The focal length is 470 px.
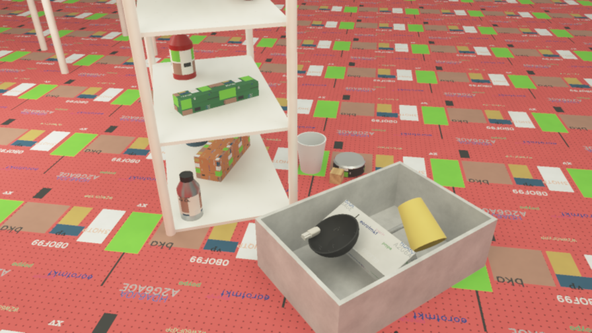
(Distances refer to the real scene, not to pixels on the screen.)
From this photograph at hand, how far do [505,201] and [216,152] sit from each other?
725 mm

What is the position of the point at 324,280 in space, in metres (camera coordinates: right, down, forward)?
(0.056, 0.222, 0.923)

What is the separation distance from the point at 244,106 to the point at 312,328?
515 mm

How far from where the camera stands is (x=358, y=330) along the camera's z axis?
2.568ft

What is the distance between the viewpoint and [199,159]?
1.196 m

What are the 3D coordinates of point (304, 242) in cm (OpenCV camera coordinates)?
(1.8, 16.0, 100.3)

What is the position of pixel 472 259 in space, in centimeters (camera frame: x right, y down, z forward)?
(33.8, 17.8, 91.0)

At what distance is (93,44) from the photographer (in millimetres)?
2250

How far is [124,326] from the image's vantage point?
83.4 centimetres

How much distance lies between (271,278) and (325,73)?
1165mm

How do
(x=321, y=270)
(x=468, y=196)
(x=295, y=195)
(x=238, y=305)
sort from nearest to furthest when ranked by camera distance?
(x=238, y=305) → (x=321, y=270) → (x=295, y=195) → (x=468, y=196)

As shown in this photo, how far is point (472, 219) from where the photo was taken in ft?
3.077

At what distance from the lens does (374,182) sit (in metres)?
1.050

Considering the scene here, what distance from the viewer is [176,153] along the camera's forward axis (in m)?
1.341

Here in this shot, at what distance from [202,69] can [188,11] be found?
1.155 feet

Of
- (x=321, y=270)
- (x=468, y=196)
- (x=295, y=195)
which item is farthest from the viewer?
(x=468, y=196)

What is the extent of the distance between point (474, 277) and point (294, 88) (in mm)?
515

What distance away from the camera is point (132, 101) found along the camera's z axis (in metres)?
1.675

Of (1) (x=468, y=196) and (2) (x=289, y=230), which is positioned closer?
(2) (x=289, y=230)

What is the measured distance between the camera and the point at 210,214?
1098 millimetres

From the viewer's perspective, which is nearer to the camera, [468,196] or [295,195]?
[295,195]

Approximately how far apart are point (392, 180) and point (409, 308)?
0.324 metres
